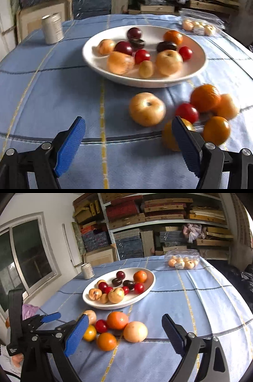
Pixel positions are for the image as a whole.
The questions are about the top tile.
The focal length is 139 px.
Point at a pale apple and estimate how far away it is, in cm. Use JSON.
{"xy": [147, 108], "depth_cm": 16.0}
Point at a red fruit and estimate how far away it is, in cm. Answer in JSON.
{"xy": [187, 112], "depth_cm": 15.7}
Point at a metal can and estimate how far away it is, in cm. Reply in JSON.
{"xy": [52, 28], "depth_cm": 34.3}
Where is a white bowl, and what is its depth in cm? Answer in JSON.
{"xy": [201, 66], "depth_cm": 22.5}
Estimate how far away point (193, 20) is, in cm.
46.6
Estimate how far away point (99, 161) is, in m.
0.135
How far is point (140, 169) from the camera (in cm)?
12.8
